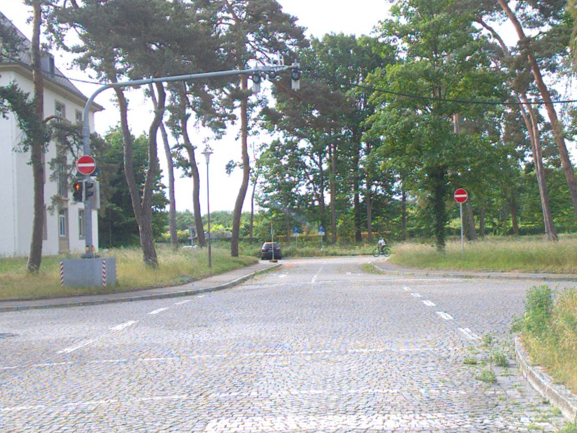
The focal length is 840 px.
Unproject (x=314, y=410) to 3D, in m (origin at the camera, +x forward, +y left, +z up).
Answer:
(7.75, -0.24, -1.71)

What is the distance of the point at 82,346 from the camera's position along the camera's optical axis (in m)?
13.5

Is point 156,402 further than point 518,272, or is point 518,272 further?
point 518,272

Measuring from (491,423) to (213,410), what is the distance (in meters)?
2.54

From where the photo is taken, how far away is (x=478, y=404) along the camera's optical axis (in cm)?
758

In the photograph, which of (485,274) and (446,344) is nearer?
(446,344)

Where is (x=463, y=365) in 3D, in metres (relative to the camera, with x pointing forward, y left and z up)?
(9.89, -2.09, -1.70)

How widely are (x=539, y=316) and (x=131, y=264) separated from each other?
96.9 feet

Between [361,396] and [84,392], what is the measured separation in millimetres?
3178

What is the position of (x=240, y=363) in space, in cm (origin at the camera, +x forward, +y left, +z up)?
(1061, 60, -176)

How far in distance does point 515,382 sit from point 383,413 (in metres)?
2.27

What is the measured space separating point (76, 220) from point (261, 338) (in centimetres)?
5180

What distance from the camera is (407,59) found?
129ft

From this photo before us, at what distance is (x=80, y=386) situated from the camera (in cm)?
972

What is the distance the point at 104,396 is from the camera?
8863 millimetres

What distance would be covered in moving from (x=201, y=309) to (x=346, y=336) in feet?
23.7

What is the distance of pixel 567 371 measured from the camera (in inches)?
314

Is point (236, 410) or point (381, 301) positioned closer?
point (236, 410)

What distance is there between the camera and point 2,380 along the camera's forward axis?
10.7m

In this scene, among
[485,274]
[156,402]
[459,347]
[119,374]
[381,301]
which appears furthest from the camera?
[485,274]

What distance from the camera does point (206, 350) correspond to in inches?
473

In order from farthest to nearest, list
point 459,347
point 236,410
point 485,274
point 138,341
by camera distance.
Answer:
point 485,274
point 138,341
point 459,347
point 236,410

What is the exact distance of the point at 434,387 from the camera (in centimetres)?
855
